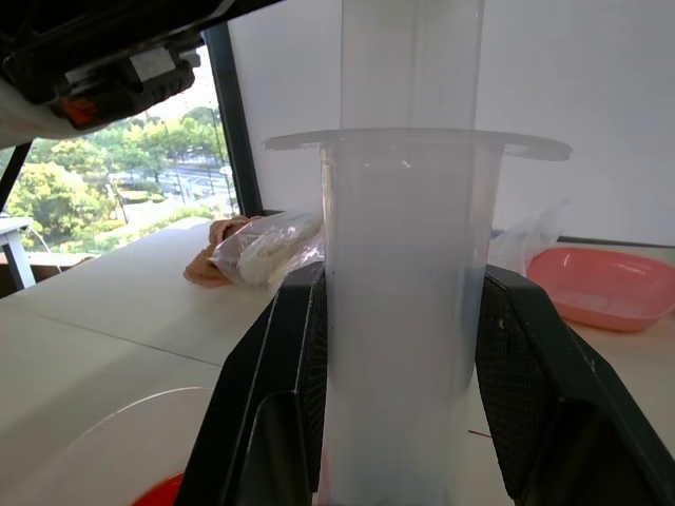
[INFO] lens-to-point (420, 119) distance: 81 mm.
[INFO] point (210, 263) ↔ point (188, 317) distance: 91 mm.
[INFO] point (188, 317) distance to camera: 486 mm.
[INFO] straight-line distance point (440, 208) to point (340, 180): 20 mm.
